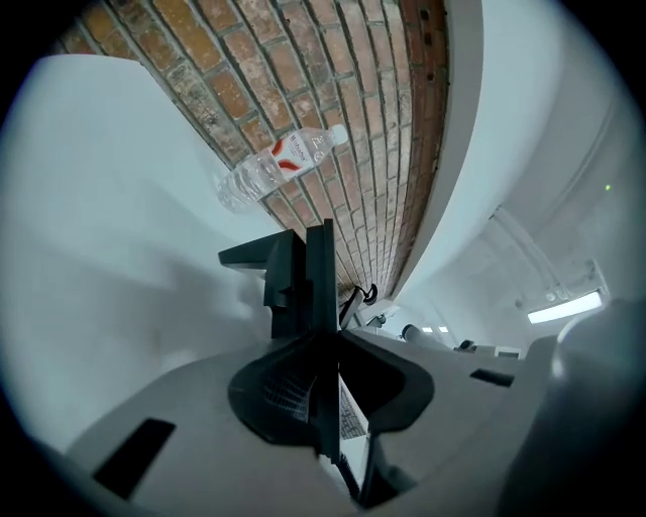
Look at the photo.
1. The spot at 194,284 vs the spot at 338,164: is the first one nearer the camera? Answer yes or no.
Yes
2. The spot at 340,164 vs the spot at 344,287: is the first one nearer the camera? Answer yes or no.
Yes
3. The spot at 344,279 vs the spot at 321,159: is the first one nearer the camera? Answer yes or no.
No
4. how far apart the spot at 338,164 and the spot at 321,159
Use mm. Answer in a sentence.
The spot at 338,164 and the spot at 321,159 are 207 mm apart.
5. What's the distance to the spot at 343,268 from the camera position (mm)? Answer in a sentence.
The range from the camera to the spot at 343,268 is 960 mm.
